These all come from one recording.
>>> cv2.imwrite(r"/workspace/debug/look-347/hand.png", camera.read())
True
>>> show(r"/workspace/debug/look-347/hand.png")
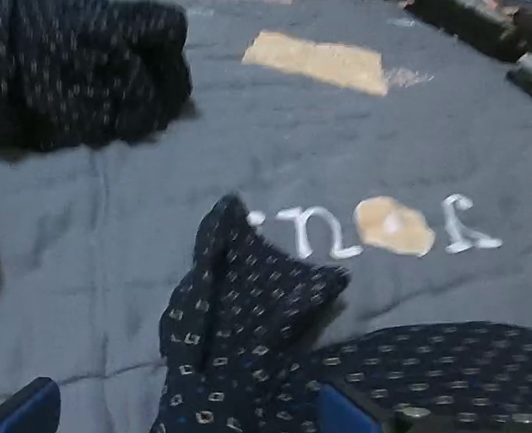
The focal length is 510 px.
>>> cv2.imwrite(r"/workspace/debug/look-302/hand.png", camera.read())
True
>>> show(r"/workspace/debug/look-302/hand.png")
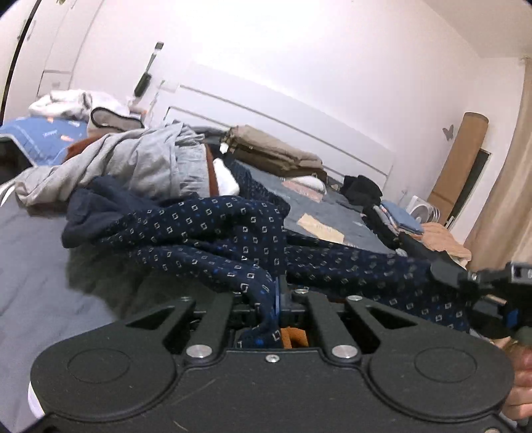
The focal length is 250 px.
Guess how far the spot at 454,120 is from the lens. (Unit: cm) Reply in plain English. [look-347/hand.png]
From the lens, the spot at 454,120 is about 56.5 centimeters away.

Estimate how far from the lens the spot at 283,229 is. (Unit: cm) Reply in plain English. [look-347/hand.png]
The spot at 283,229 sits 33.2 centimeters from the camera.

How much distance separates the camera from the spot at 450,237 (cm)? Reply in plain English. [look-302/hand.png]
Measured from the camera, the spot at 450,237 is 154.7 centimeters away.

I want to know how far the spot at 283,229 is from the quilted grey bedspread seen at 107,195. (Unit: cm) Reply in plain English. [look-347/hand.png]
As the crow flies, the spot at 283,229 to the quilted grey bedspread seen at 107,195 is 12.3 centimeters.

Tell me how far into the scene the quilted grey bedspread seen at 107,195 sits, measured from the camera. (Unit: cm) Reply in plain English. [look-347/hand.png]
In camera coordinates, the quilted grey bedspread seen at 107,195 has a depth of 33.9 centimeters.

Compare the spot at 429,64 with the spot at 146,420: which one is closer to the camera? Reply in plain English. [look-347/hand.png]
Of the spot at 429,64 and the spot at 146,420, nearest the camera position is the spot at 146,420.

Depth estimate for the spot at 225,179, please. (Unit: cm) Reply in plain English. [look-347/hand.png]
The camera is separated from the spot at 225,179 by 37.6 centimeters.

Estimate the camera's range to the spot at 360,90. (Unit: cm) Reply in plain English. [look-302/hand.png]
The estimated depth of the spot at 360,90 from the camera is 162.7 centimeters.

